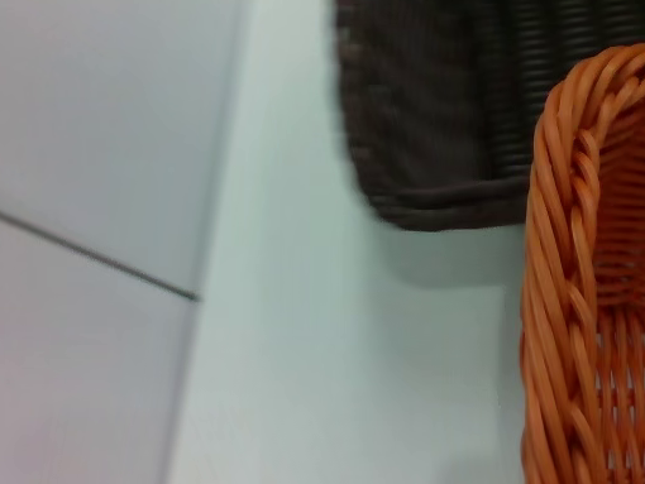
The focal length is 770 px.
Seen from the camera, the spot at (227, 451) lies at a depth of 40 centimeters.
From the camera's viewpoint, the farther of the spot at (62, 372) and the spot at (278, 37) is the spot at (278, 37).
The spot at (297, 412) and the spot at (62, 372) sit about 11 centimeters from each other.
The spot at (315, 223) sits 43 centimeters from the camera.
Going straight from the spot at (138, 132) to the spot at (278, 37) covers 13 centimeters.
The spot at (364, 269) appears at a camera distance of 40 centimeters.
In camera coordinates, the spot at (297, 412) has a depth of 39 centimeters.
